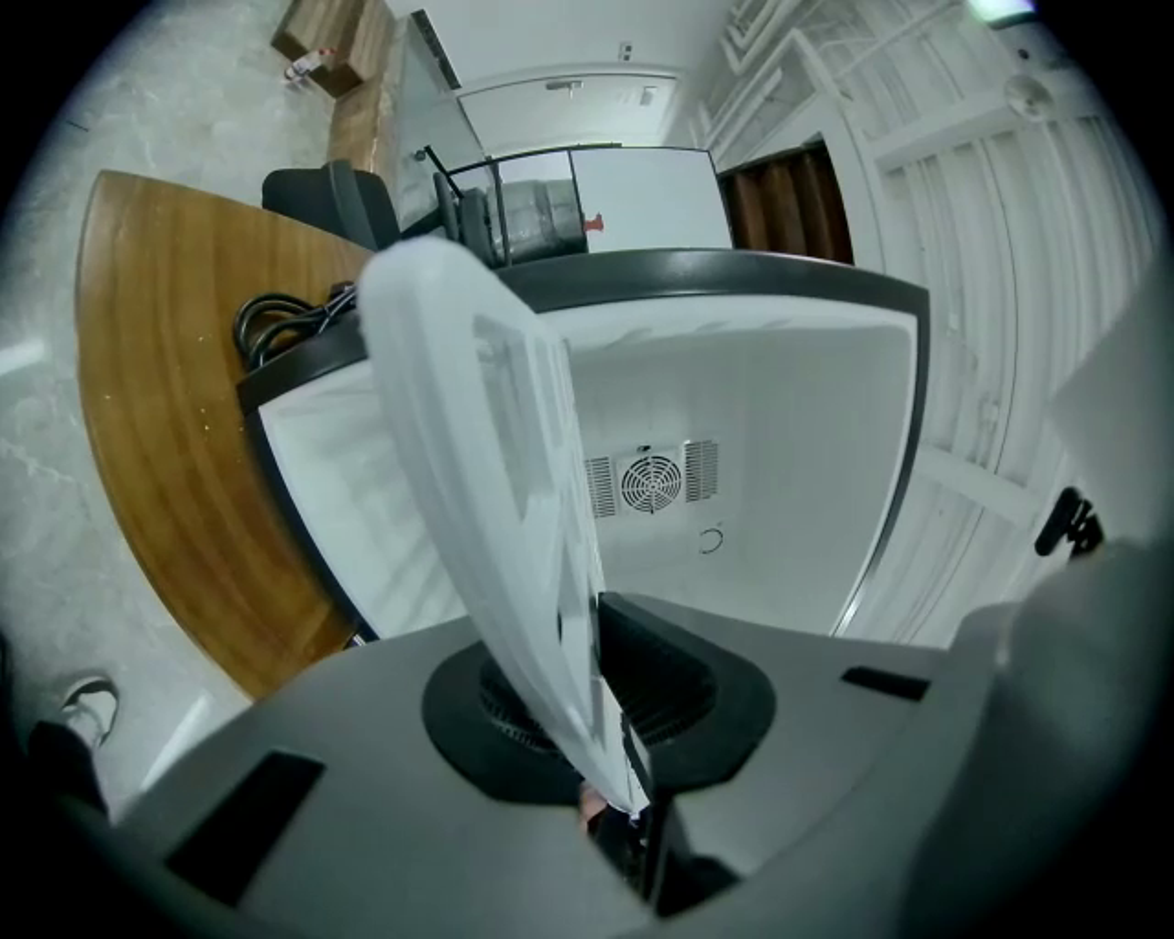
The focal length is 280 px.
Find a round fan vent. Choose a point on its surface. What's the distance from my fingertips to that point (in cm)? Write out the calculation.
Where the fingertips would meet: pixel (608, 593), depth: about 11.0 cm
Round fan vent: pixel (650, 485), depth: about 36.0 cm
Ahead = object depth - fingertip depth = 36.0 - 11.0 = 25.0 cm
Right of the fingertips: about 7.3 cm
Down from the fingertips: about -2.8 cm
Total distance = sqrt(ahead^2 + right^2 + down^2) = sqrt(25.0^2 + 7.3^2 + (-2.8)^2) = 26.2 cm
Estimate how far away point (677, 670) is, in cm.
6.4
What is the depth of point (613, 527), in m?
0.383
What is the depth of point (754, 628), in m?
0.066
